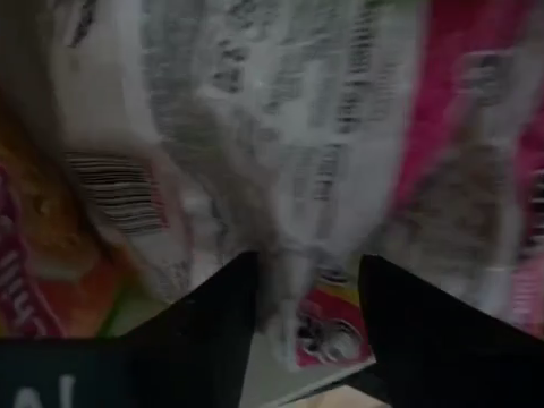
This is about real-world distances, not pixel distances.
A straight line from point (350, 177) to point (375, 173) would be 0.6 centimetres long.
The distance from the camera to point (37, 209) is 9.8 centimetres.
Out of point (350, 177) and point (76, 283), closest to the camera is point (350, 177).
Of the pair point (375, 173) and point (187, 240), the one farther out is point (187, 240).
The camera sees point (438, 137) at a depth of 8.0 centimetres.
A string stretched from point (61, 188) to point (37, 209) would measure 1.0 centimetres.
